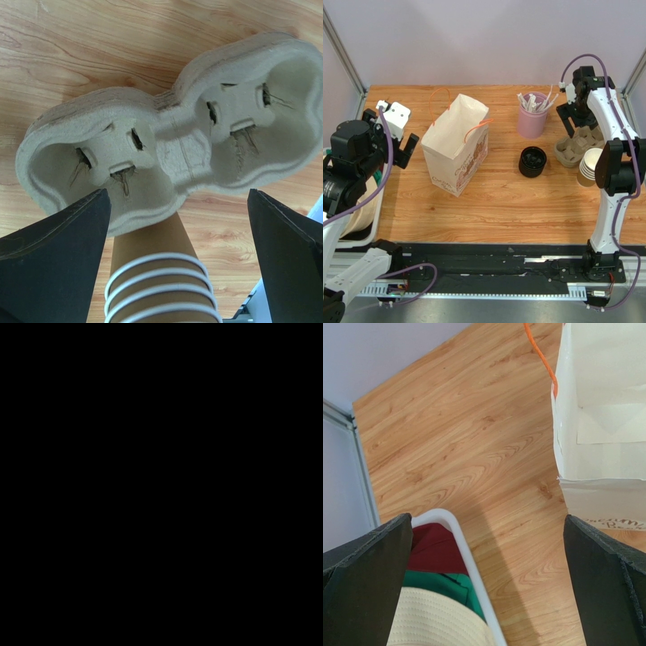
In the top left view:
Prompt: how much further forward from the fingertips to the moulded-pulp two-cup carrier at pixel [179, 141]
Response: That'd be 0.048m.

